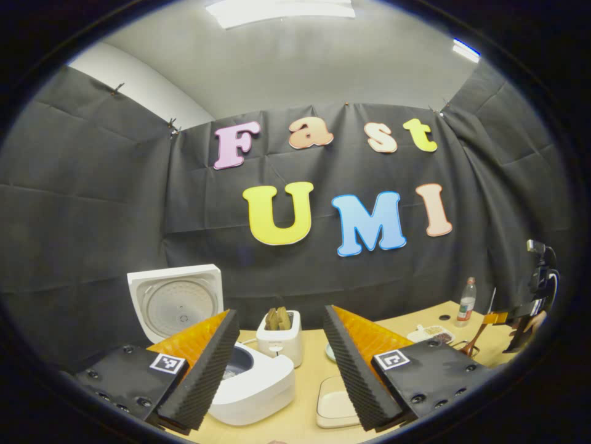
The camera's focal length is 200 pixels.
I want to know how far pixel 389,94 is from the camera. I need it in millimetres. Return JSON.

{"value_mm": 2086}

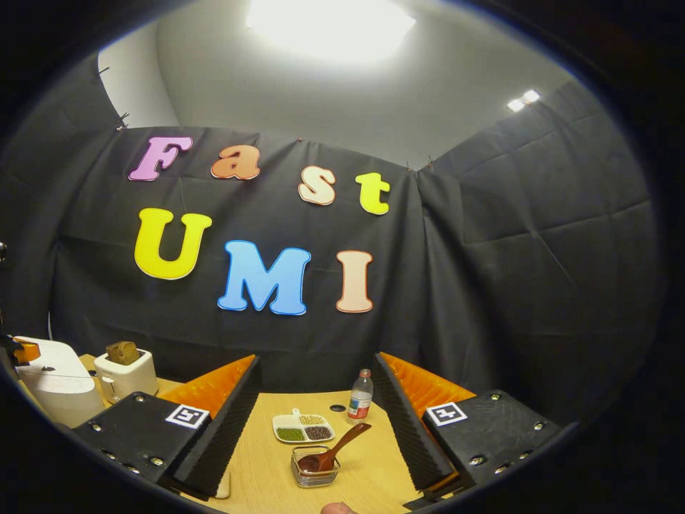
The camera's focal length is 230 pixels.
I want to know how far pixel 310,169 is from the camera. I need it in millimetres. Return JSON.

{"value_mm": 1121}

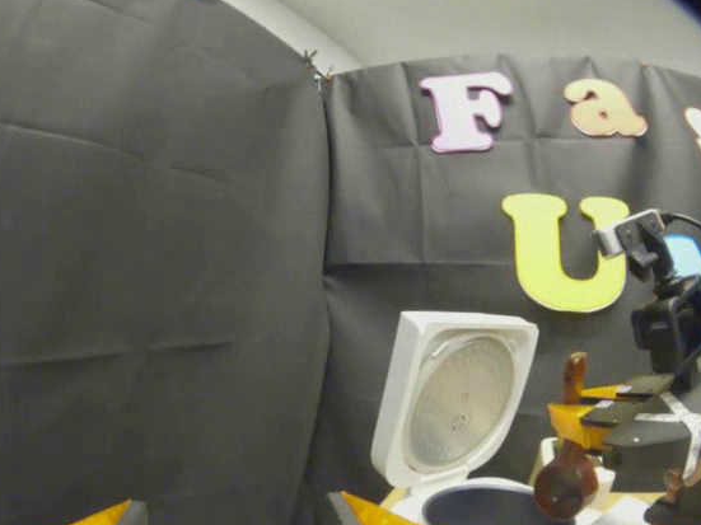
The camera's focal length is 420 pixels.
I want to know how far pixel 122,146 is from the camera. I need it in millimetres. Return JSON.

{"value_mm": 624}

